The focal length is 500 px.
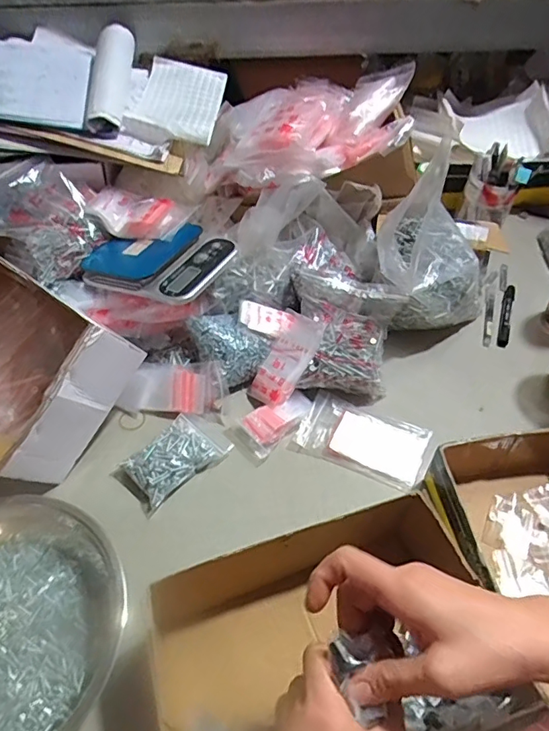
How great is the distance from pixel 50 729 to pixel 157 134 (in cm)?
72.2

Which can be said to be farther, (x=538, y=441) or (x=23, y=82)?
(x=23, y=82)

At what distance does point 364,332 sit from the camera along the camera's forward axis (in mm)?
683

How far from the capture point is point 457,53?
39.56 inches

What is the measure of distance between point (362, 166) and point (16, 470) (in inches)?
24.34

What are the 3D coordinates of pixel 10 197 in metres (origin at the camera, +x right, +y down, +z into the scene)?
(-0.365, -0.232, 0.697)

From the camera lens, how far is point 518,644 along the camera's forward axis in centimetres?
29.4

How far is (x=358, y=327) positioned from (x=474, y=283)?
0.179m

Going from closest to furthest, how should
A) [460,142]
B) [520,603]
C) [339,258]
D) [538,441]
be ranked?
[520,603], [538,441], [339,258], [460,142]

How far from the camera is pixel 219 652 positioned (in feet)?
1.564

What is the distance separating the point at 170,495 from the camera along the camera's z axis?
0.594 m

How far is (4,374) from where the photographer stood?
0.660 m

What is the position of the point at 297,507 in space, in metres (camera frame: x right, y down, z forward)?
(0.027, 0.166, 0.586)

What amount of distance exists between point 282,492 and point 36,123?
1.966ft

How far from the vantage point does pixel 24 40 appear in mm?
803

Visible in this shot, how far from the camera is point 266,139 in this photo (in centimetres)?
71.1

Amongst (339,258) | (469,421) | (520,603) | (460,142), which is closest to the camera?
(520,603)

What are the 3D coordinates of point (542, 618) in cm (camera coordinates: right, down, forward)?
(16.5, 15.6, 31.0)

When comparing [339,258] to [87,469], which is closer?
[87,469]

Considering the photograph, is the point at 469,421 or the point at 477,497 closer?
the point at 477,497

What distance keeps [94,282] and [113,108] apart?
10.31 inches

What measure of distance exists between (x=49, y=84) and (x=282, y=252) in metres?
0.421

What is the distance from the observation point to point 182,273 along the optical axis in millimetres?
660
